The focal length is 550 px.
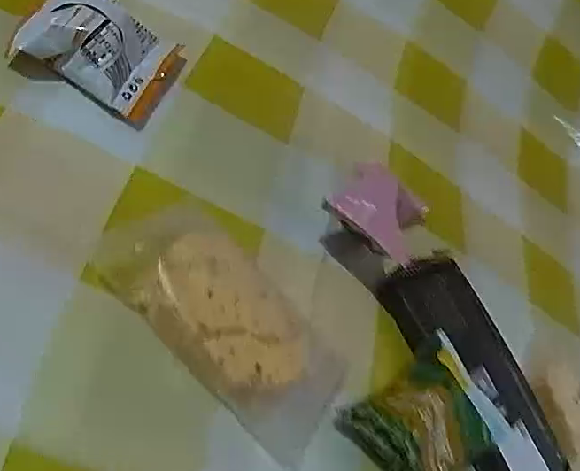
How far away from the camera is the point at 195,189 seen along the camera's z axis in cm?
21.0

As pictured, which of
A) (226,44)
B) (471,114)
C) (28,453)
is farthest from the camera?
(471,114)

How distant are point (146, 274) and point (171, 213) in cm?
3.5

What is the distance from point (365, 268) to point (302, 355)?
0.191 ft

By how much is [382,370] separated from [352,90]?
0.575 feet

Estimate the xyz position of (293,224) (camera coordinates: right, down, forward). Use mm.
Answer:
(1, -5, 228)

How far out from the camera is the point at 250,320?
172 mm

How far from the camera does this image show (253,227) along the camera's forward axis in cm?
21.4

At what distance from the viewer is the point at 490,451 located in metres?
0.199

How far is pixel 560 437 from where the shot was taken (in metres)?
0.234

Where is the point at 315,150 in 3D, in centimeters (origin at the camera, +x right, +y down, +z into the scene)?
(1.2, -4.2, 26.5)

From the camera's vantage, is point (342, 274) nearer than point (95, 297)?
No

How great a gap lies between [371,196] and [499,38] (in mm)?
272

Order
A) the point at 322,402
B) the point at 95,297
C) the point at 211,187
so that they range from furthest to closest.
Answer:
the point at 211,187
the point at 322,402
the point at 95,297

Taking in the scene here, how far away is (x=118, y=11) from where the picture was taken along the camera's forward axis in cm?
20.7

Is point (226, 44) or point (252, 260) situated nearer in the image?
point (252, 260)

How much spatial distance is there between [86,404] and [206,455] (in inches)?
1.56

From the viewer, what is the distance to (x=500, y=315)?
10.88 inches

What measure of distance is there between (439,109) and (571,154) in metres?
0.146

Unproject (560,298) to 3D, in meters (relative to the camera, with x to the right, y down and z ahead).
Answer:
(0.176, 0.034, 0.325)

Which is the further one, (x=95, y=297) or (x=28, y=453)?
(x=95, y=297)

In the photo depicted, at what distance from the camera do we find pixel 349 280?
22.6cm

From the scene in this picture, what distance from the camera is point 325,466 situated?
0.171m
